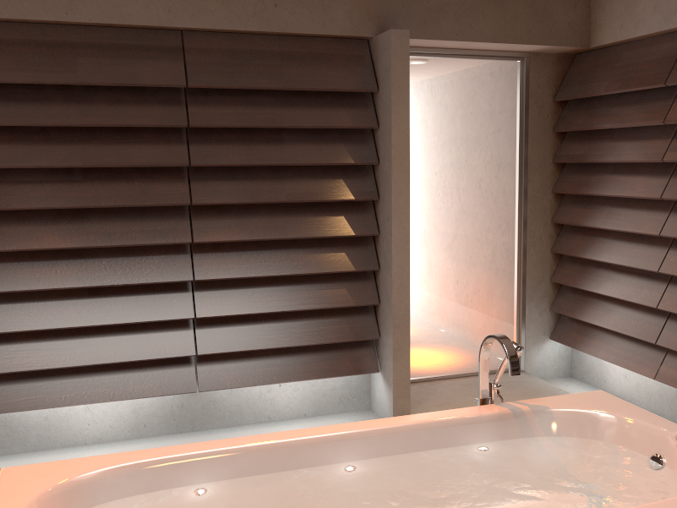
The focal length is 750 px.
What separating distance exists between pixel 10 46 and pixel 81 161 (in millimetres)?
598

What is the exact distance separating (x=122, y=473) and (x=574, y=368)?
346 centimetres

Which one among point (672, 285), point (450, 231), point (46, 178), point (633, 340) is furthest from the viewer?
point (450, 231)

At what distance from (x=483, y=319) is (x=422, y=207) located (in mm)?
828

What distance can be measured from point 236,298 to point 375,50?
1492 millimetres

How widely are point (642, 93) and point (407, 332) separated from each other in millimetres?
1806

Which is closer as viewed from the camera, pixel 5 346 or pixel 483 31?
pixel 5 346

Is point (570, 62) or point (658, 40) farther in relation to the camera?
point (570, 62)

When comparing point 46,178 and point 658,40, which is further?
point 658,40

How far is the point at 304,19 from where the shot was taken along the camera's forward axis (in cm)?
384

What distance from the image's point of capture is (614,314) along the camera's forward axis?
421 cm

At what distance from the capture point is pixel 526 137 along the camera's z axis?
459 centimetres

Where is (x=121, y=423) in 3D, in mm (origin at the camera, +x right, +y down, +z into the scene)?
(-1111, 870, 3897)

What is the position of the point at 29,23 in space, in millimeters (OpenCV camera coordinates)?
(-1439, -1075, 3544)

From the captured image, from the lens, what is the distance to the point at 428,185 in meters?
4.46

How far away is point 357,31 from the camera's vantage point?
393cm

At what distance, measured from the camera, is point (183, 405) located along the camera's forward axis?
13.1 feet

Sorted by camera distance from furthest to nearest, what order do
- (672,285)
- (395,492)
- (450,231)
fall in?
1. (450,231)
2. (672,285)
3. (395,492)

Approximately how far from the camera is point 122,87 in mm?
3641

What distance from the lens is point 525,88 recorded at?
4546 mm

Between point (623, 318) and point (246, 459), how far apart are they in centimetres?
266

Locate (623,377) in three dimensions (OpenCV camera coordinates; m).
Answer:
(1.68, 0.73, 4.37)

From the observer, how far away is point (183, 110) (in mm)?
3677
